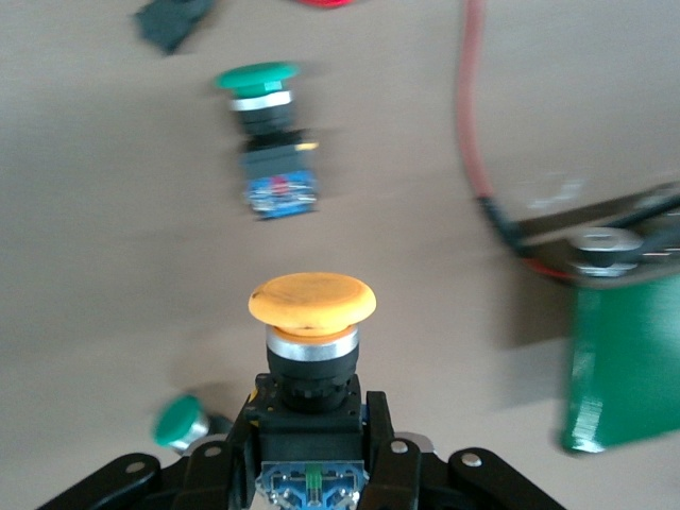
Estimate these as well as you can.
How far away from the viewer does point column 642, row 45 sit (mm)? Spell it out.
two hundred forty-four millimetres

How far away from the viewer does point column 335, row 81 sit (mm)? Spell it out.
two hundred thirty millimetres

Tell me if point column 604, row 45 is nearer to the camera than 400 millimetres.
yes

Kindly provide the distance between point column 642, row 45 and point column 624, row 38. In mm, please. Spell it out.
thirteen millimetres

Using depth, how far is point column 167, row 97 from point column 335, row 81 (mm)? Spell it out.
ninety-two millimetres

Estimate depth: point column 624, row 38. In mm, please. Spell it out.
two hundred forty millimetres

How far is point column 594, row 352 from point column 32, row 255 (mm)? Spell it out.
three hundred fifty-four millimetres

